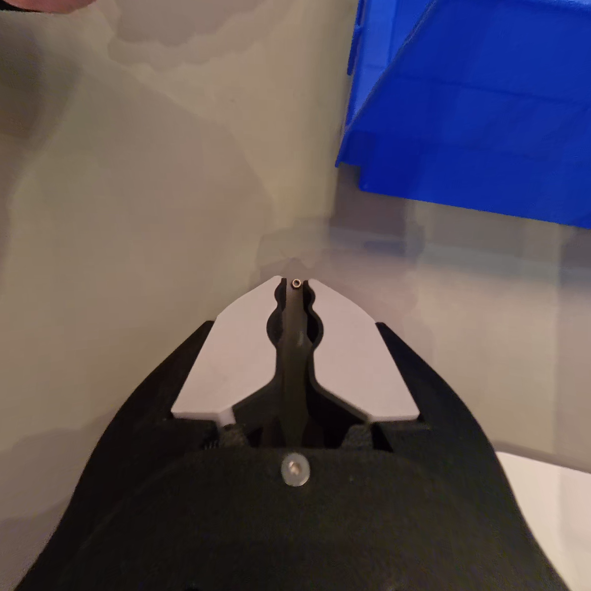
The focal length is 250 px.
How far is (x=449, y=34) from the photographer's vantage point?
0.220 ft

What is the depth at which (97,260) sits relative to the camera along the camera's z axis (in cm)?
14.9

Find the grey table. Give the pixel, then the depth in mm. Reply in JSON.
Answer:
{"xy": [160, 223], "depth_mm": 154}

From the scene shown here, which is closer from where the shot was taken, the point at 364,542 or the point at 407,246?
the point at 364,542

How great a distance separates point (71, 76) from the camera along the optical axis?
171 mm

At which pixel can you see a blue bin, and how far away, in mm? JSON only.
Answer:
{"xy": [479, 112], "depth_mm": 89}

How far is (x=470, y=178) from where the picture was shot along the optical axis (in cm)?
12.7

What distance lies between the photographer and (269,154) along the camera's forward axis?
0.538ft

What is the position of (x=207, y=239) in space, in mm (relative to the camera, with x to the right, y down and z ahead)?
(-54, -34, 153)

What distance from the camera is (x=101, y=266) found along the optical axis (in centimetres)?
14.8

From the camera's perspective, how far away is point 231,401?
0.219 ft

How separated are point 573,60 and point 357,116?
61mm

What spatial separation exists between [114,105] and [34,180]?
7.1 cm

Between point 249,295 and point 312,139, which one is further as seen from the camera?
point 312,139

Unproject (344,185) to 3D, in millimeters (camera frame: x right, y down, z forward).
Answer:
(32, -71, 161)

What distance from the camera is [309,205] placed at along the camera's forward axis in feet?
0.519

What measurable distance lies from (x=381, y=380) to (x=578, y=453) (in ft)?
0.503

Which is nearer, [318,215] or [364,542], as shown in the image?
[364,542]

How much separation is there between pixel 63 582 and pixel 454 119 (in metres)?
0.155

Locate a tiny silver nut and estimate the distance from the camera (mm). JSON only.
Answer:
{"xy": [296, 282], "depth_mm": 149}
